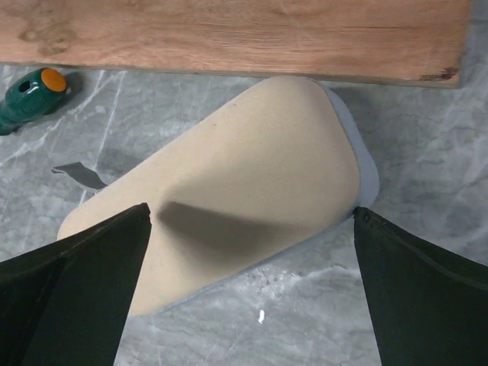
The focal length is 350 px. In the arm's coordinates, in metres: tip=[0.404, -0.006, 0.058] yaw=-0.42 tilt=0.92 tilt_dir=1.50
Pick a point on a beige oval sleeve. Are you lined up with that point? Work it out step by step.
Beige oval sleeve: at (248, 185)
Going straight down, the gripper lands at: (249, 214)
Error right in the image ~ 0.003 m
Error up in the image ~ 0.013 m
Image right, in the arm's axes = (cos(yaw), sin(yaw)) = (cos(-0.42), sin(-0.42)) = (0.913, -0.408)
Image up, in the arm's axes = (-sin(yaw), cos(yaw)) = (0.408, 0.913)
Move = error right * image right + error up * image up = 0.003 * (0.913, -0.408) + 0.013 * (0.408, 0.913) = (0.008, 0.011) m
Goal = tip + move = (0.404, -0.006) + (0.008, 0.011) = (0.412, 0.005) m
Distance to move = sqrt(0.008**2 + 0.011**2) = 0.014 m
Lined up (within 0.02 m)? 0.014 < 0.02, so yes
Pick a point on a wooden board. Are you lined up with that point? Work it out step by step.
Wooden board: at (350, 29)
Going straight down, the gripper lands at: (249, 214)
Error right in the image ~ 0.035 m
Error up in the image ~ 0.085 m
Image right, in the arm's axes = (cos(yaw), sin(yaw)) = (cos(-0.42), sin(-0.42)) = (0.913, -0.408)
Image up, in the arm's axes = (-sin(yaw), cos(yaw)) = (0.408, 0.913)
Move = error right * image right + error up * image up = 0.035 * (0.913, -0.408) + 0.085 * (0.408, 0.913) = (0.067, 0.063) m
Goal = tip + move = (0.404, -0.006) + (0.067, 0.063) = (0.471, 0.057) m
Distance to move = sqrt(0.067**2 + 0.063**2) = 0.092 m
Lined up (within 0.02 m)? 0.092 >= 0.02, so no
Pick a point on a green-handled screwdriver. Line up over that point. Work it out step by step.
Green-handled screwdriver: at (34, 96)
Going straight down, the gripper lands at: (249, 214)
Error right in the image ~ -0.173 m
Error up in the image ~ 0.067 m
Image right, in the arm's axes = (cos(yaw), sin(yaw)) = (cos(-0.42), sin(-0.42)) = (0.913, -0.408)
Image up, in the arm's axes = (-sin(yaw), cos(yaw)) = (0.408, 0.913)
Move = error right * image right + error up * image up = -0.173 * (0.913, -0.408) + 0.067 * (0.408, 0.913) = (-0.131, 0.132) m
Goal = tip + move = (0.404, -0.006) + (-0.131, 0.132) = (0.273, 0.126) m
Distance to move = sqrt((-0.131)**2 + 0.132**2) = 0.186 m
Lined up before the move (within 0.02 m)? 0.186 >= 0.02, so no
